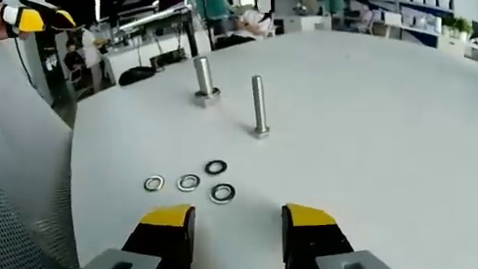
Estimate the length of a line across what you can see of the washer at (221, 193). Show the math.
Physical size ~ 1.7 cm
Edge pixels: (210, 193), (235, 193)
Apparent size = 235 - 210 = 25 px
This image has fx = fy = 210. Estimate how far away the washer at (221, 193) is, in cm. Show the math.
Distance = focal length * physical size / apparent size = 210 * 1.7 / 25 = 14.3 cm
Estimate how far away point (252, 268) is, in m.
0.086
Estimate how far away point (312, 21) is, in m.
3.247
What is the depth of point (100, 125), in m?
0.280
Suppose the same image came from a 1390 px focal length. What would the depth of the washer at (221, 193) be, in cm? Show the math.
Distance = focal length * physical size / apparent size = 1390 * 1.7 / 25 = 94.5 cm
